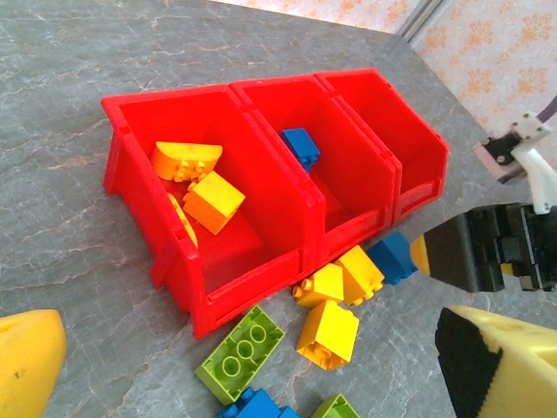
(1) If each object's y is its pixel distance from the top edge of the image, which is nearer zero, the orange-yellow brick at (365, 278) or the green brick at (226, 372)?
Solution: the orange-yellow brick
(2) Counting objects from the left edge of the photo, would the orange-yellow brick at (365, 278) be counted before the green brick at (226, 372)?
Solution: no
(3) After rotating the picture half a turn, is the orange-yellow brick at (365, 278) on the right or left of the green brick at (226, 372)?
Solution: left
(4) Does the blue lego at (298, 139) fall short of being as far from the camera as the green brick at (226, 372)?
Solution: no
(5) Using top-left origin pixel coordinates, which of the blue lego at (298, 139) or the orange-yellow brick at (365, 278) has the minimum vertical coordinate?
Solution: the blue lego
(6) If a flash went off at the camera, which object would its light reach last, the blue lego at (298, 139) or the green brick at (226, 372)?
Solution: the blue lego
